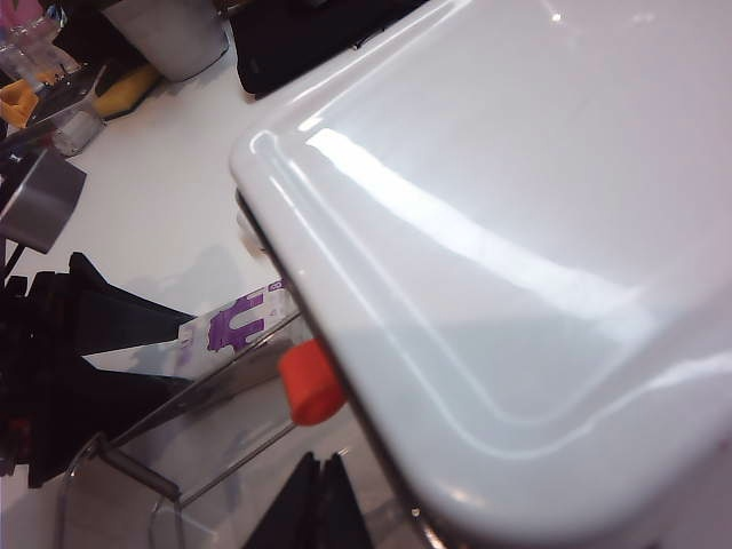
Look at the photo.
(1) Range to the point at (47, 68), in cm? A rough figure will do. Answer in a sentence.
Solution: In this image, the depth of the point at (47, 68) is roughly 106 centimeters.
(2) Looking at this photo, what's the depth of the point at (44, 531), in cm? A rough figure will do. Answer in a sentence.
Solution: The estimated depth of the point at (44, 531) from the camera is 29 centimeters.
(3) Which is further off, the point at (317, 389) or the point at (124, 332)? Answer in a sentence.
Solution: In this photo, of the point at (317, 389) and the point at (124, 332), the more distant one is the point at (124, 332).
